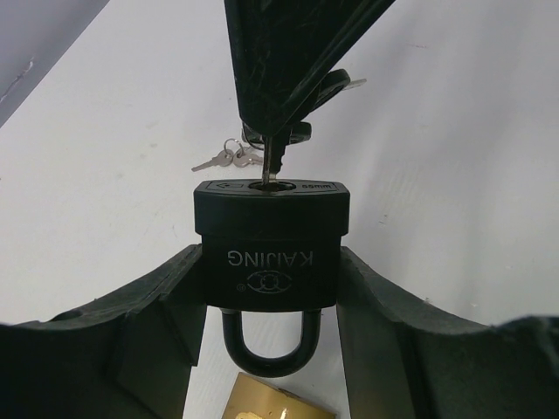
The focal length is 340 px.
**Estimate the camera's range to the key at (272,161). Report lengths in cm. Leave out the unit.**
12.3

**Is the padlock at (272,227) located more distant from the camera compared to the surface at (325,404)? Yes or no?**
No

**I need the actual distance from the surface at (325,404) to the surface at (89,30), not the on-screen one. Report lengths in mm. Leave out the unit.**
587

